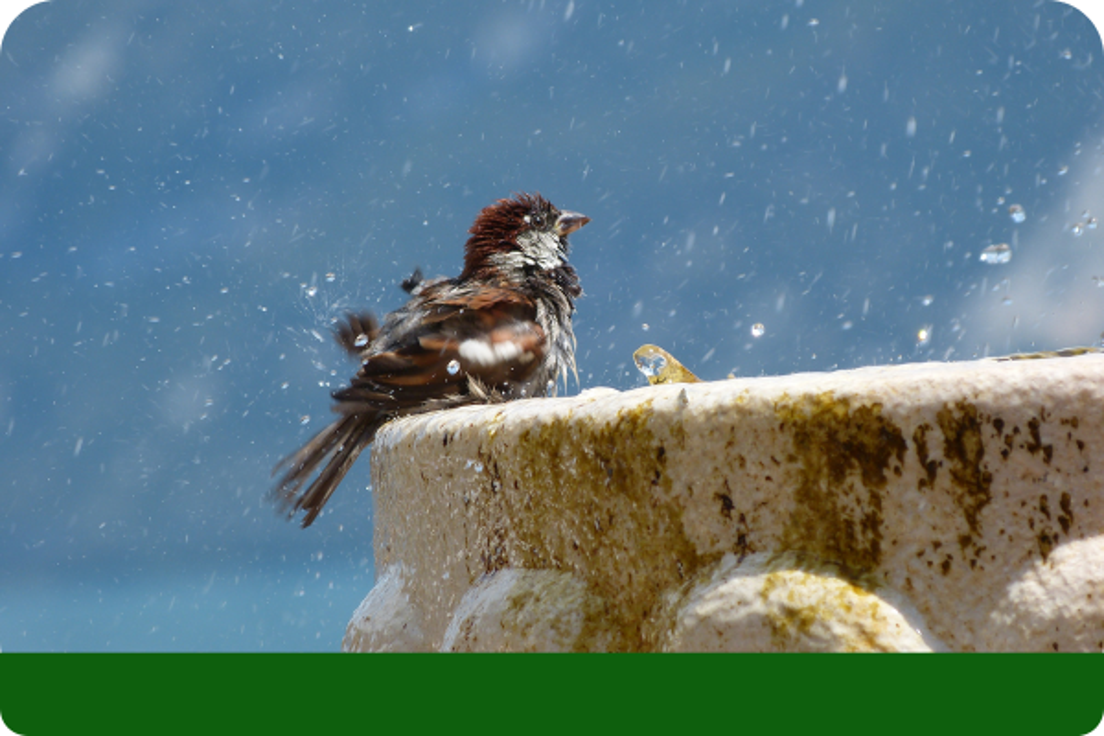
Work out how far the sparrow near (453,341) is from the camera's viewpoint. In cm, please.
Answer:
about 29.3 cm
